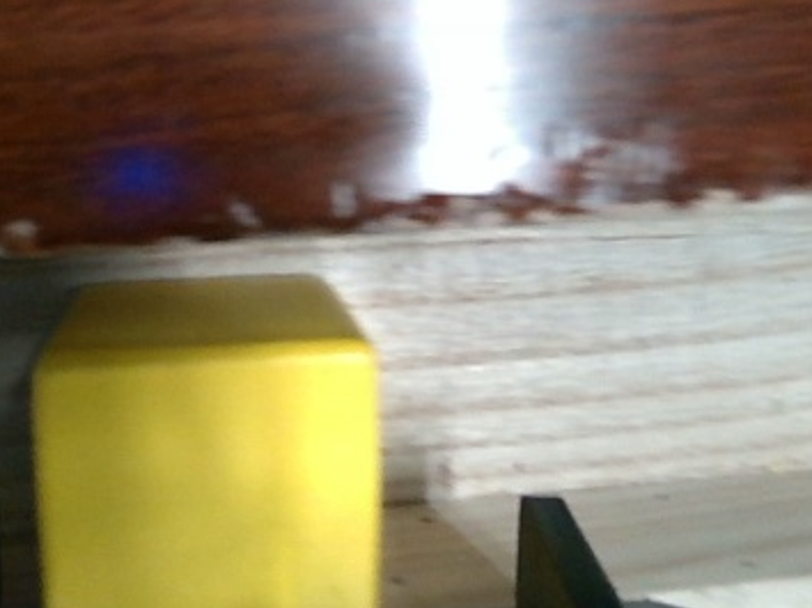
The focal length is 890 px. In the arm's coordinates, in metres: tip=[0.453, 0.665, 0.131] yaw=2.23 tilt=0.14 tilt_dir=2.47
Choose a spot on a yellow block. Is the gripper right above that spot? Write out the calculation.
Yellow block: pixel (207, 471)
Spot straight below the gripper: (266, 517)
Gap right in the picture ≈ -0.011 m
Gap up in the picture ≈ 0.025 m
Picture right, in the arm's axes = (cos(yaw), sin(yaw)) = (cos(2.23), sin(2.23)) = (-0.612, 0.790)
Picture up, in the arm's axes = (-sin(yaw), cos(yaw)) = (-0.790, -0.612)
Move = gap right · picture right + gap up · picture up = -0.011 · (-0.612, 0.790) + 0.025 · (-0.790, -0.612) = (-0.013, -0.024) m
Target = tip + move = (0.453, 0.665) + (-0.013, -0.024) = (0.440, 0.641) m
Distance to move = √((-0.013)² + (-0.024)²) = 0.027 m
Lined up (within 0.02 m)? 0.027 ≥ 0.02, so no
